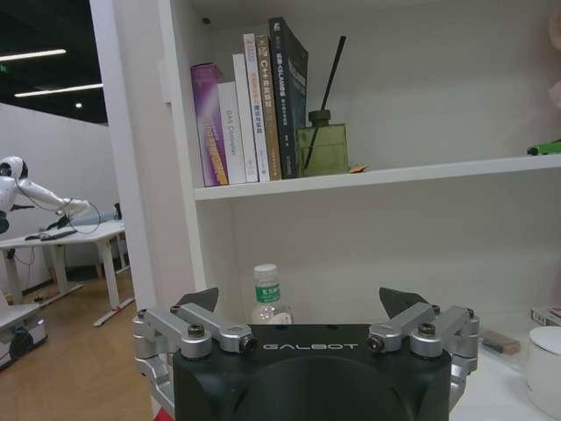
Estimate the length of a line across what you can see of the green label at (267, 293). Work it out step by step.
Actual size ≈ 4.0 cm
Edges: (256, 295), (279, 293)
Size in the image = √((279 − 256)² + (295 − 293)²) = 23 px
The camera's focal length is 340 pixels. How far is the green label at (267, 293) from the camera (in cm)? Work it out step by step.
Depth = focal length × actual size ÷ size in the image = 340 × 4.0 ÷ 23 = 59.1 cm
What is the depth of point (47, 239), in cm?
289.5
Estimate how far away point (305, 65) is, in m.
0.711
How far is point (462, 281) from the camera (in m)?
0.765
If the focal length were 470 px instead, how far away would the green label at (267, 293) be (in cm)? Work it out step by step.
Depth = focal length × actual size ÷ size in the image = 470 × 4.0 ÷ 23 = 81.7 cm
